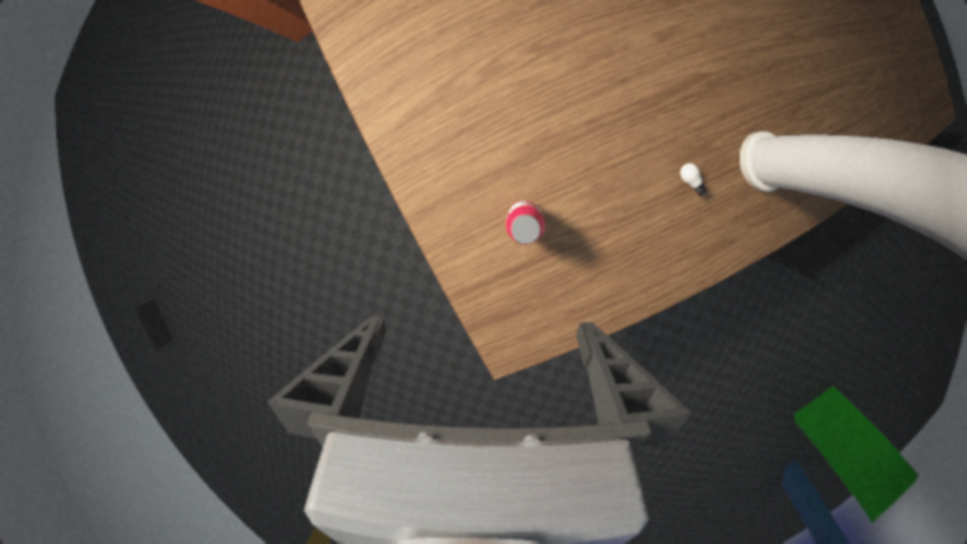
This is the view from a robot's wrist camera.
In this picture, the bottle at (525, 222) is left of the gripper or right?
right
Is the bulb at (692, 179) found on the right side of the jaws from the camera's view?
yes
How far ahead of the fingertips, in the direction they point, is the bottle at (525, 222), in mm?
208 mm
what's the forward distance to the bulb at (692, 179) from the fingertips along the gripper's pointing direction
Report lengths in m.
0.278 m
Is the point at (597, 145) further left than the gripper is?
no
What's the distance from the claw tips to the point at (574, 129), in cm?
35.6 cm
